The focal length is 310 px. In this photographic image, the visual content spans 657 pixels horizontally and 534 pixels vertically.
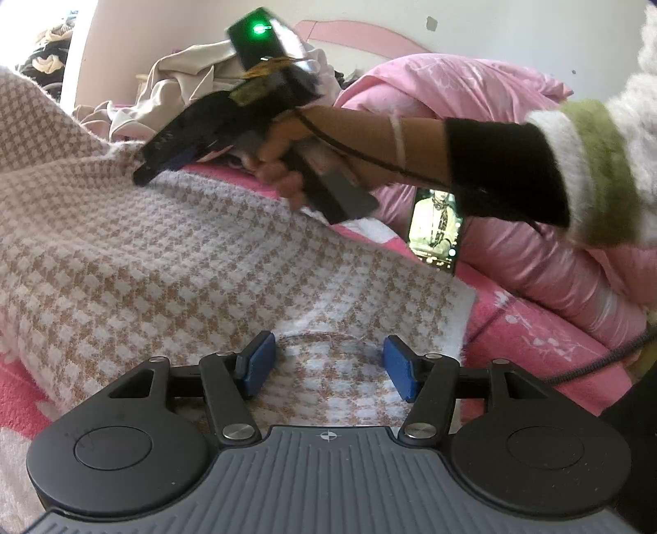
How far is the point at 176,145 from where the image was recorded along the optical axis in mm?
205

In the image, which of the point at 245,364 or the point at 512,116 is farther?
the point at 512,116

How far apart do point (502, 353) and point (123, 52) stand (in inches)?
82.10

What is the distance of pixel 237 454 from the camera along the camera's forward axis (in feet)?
0.176

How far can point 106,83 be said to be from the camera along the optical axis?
3.796ft

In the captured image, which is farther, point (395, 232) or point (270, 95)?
point (395, 232)

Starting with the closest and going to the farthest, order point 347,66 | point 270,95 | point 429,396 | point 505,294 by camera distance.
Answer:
point 429,396, point 270,95, point 505,294, point 347,66

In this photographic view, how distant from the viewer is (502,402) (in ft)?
0.215

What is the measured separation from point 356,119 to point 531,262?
1.130ft

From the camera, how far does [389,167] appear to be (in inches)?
8.36

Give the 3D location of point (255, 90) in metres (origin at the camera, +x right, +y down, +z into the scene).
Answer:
(-0.052, -0.126, 0.185)

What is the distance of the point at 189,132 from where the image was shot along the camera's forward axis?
0.197 meters

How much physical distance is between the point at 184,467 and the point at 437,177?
0.225m

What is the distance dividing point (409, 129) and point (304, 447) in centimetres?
21.4

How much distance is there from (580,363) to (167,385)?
47.6 cm

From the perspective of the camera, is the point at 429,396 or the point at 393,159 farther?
the point at 393,159

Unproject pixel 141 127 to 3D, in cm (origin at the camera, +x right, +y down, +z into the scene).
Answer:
(-30.1, -22.9, 38.7)

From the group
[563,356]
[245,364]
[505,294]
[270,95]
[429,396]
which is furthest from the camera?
[505,294]

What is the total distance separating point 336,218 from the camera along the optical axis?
23.8cm

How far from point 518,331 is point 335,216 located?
0.898ft

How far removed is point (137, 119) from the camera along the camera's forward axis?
40.3 cm

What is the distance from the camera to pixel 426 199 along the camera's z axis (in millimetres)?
400

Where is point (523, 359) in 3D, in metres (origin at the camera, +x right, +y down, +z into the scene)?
(0.217, 0.098, 0.286)
